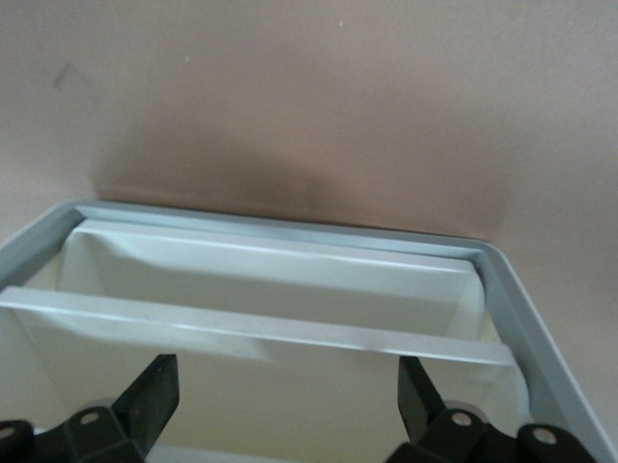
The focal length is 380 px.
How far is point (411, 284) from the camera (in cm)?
23.0
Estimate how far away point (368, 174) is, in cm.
22.1
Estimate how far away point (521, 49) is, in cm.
17.6
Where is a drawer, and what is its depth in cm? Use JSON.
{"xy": [271, 290], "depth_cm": 24.3}
